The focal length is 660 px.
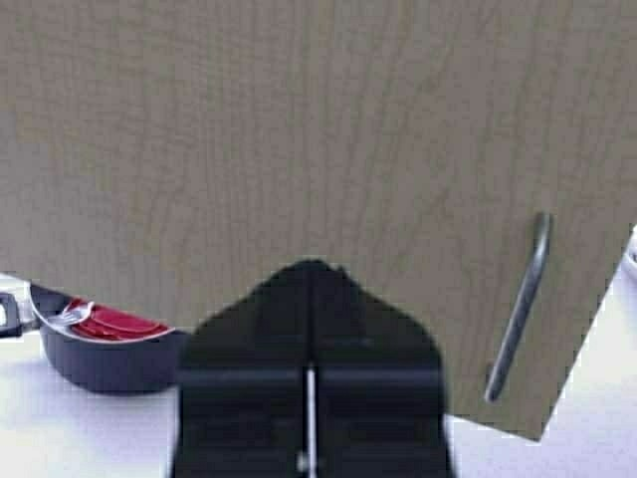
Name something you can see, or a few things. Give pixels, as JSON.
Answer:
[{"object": "cabinet", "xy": [299, 129]}]

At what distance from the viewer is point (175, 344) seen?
0.785 meters
